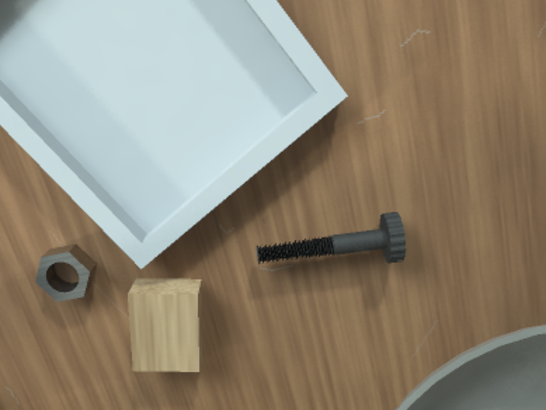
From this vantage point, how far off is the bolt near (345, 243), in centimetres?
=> 20.5 centimetres
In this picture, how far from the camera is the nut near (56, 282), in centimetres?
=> 21.3 centimetres
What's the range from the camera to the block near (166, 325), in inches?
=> 8.1 inches
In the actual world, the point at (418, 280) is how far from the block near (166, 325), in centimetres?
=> 10.5 centimetres
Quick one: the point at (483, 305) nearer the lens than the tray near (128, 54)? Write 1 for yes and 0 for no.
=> 0
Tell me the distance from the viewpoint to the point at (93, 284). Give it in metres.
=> 0.219 metres
